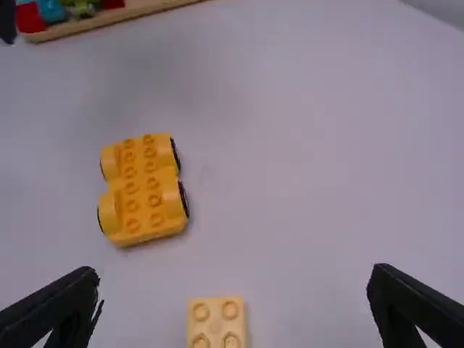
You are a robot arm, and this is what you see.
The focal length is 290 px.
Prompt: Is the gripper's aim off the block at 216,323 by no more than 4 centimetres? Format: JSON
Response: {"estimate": false}

